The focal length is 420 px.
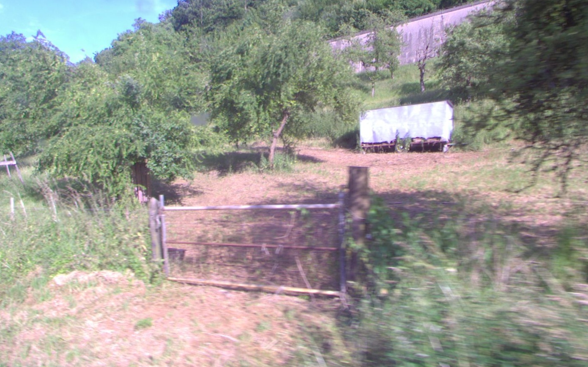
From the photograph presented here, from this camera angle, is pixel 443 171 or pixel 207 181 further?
pixel 207 181

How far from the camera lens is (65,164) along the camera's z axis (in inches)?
447

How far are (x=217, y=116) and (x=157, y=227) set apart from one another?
12607 mm

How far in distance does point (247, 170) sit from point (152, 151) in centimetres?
746

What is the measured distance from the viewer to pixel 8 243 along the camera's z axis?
7.66m

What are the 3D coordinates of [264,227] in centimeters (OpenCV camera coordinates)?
(-74, 109, 1052)

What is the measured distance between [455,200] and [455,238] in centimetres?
440

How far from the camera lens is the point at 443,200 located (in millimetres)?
11926

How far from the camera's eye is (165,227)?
257 inches

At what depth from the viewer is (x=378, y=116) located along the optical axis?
23357mm

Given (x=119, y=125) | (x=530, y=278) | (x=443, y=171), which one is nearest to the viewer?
(x=530, y=278)

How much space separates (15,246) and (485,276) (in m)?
7.67

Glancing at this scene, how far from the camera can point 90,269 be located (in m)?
6.73

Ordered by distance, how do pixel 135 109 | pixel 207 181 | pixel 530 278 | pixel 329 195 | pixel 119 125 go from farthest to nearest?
pixel 207 181 → pixel 329 195 → pixel 135 109 → pixel 119 125 → pixel 530 278

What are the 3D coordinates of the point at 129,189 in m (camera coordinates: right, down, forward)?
(-4.91, 0.18, 12.44)

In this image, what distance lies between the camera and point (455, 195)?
40.4 feet

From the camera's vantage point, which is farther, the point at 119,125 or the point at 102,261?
the point at 119,125

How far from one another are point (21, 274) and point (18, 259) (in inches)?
10.2

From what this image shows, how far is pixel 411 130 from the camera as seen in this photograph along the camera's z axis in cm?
2246

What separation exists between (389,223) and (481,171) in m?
12.5

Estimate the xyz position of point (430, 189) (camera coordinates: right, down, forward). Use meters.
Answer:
(4.44, 0.18, 13.47)

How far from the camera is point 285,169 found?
770 inches

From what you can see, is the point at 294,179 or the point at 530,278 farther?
the point at 294,179
